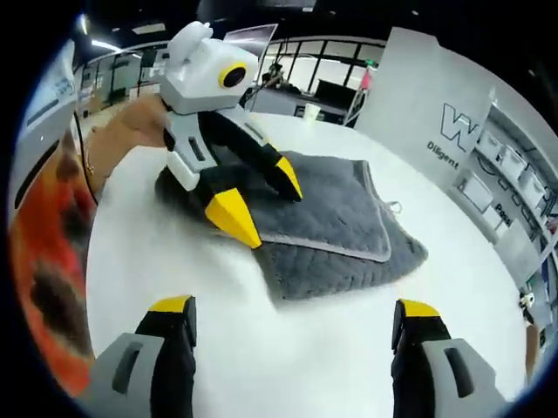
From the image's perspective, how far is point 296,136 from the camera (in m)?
0.541

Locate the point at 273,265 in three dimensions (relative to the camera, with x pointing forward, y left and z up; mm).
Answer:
(167, 15, -45)

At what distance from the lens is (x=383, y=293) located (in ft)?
0.619

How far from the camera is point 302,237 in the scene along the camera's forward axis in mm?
184

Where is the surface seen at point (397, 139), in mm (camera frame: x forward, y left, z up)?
(2178, -1563, 1114)

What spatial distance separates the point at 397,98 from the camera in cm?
190.3

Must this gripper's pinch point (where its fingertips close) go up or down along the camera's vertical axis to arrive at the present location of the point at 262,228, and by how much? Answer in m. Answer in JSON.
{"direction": "up", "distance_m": 0.043}

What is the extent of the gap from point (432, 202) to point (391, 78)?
2547 mm

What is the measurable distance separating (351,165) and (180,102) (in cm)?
32.3

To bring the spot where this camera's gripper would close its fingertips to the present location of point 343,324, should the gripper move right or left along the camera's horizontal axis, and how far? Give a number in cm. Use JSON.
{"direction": "right", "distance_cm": 4.2}

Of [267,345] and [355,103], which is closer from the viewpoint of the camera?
[267,345]

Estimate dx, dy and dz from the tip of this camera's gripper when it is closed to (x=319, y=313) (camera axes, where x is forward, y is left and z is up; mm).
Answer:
(29, -17, -38)

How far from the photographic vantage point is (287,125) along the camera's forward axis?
2.042ft

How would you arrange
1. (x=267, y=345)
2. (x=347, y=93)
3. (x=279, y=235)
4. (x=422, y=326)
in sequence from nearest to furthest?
1. (x=422, y=326)
2. (x=267, y=345)
3. (x=279, y=235)
4. (x=347, y=93)

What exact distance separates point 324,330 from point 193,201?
0.714ft

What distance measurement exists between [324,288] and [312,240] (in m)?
0.050

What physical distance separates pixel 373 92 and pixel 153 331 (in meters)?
3.076

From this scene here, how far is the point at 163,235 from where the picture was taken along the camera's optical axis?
170 millimetres

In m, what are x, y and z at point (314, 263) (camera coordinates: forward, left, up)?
(0.170, -0.024, -0.045)

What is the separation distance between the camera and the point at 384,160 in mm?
658

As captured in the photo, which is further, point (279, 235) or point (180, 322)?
point (279, 235)

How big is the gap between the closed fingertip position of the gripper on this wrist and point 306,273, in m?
0.033

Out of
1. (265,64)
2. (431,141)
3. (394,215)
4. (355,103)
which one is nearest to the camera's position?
(394,215)

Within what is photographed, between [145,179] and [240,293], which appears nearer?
[240,293]

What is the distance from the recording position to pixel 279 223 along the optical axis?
194 mm

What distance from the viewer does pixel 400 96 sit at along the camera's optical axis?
184.8cm

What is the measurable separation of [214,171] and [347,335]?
186 mm
